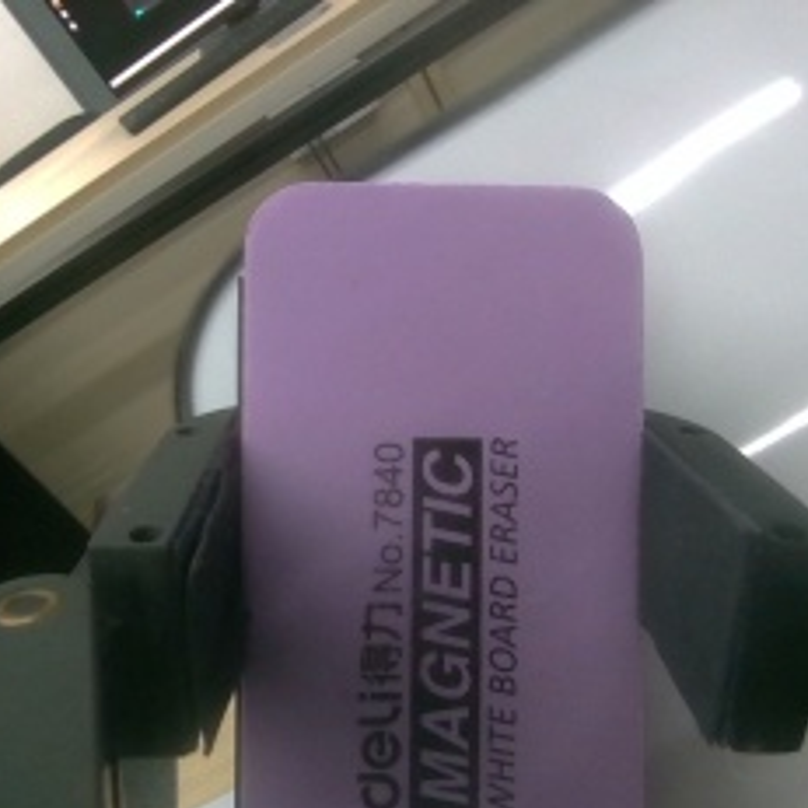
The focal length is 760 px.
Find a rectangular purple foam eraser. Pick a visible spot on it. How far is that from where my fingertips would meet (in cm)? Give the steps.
Where the fingertips would meet: at (425, 470), depth ~ 11.4 cm
Rectangular purple foam eraser: at (438, 704), depth ~ 8.6 cm
Ahead = object depth - fingertip depth = 8.6 - 11.4 = -2.8 cm
Right of the fingertips ~ -0.1 cm
Down from the fingertips ~ 2.5 cm
Distance = sqrt(ahead**2 + right**2 + down**2) = sqrt((-2.8)**2 + (-0.1)**2 + 2.5**2) = 3.8 cm
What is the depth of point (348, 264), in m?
0.08
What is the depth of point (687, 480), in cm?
7.7
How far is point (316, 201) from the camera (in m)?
0.08
